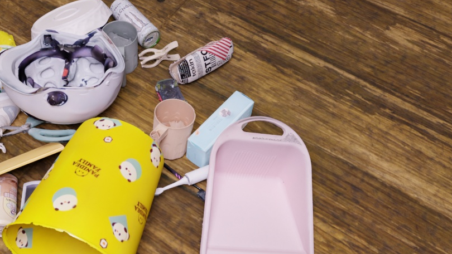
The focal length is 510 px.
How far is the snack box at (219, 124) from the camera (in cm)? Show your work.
Endpoints: (246, 96), (189, 160)
True size ≈ 18.4 cm
Apparent size = sqrt((246 - 189)^2 + (160 - 96)^2) = 86 px
Depth = focal length * true size / apparent size = 510 * 18.4 / 86 = 109.1 cm
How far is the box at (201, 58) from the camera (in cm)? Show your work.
Endpoints: (172, 77), (233, 44)
True size ≈ 16.5 cm
Apparent size = sqrt((233 - 172)^2 + (77 - 44)^2) = 69 px
Depth = focal length * true size / apparent size = 510 * 16.5 / 69 = 122.0 cm
